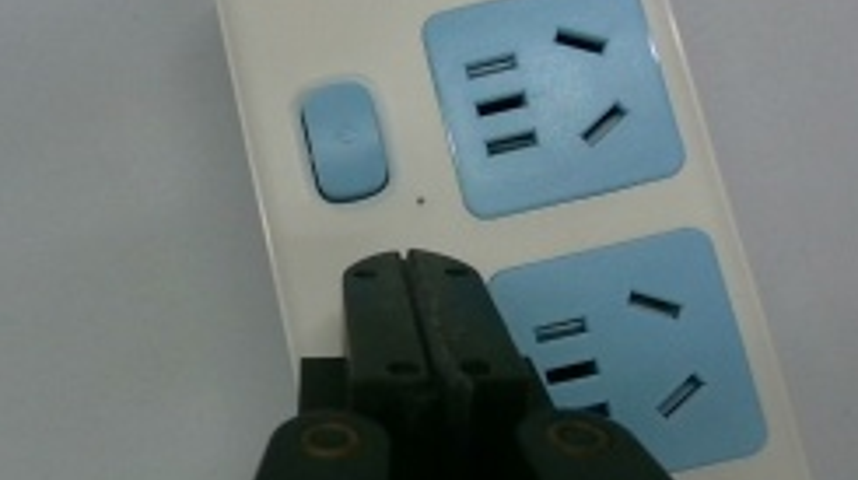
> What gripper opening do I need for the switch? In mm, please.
11
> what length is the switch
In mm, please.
19
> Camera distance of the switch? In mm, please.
118
